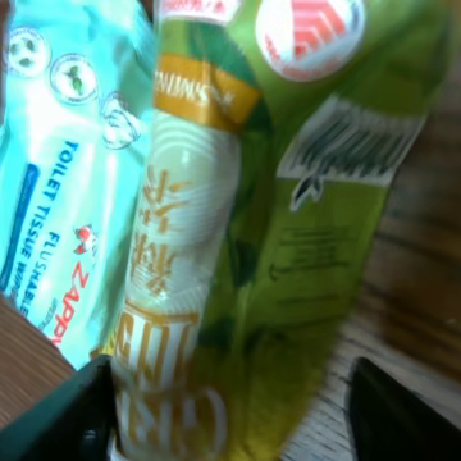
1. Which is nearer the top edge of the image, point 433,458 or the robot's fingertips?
the robot's fingertips
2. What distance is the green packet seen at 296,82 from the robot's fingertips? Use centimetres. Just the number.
6.6
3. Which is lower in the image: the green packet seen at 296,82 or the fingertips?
the fingertips
